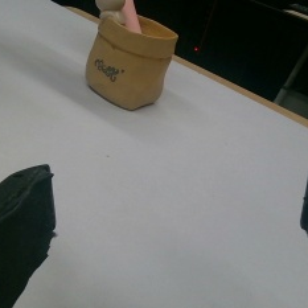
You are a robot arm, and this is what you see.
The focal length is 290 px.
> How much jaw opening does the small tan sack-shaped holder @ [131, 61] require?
3.0 inches
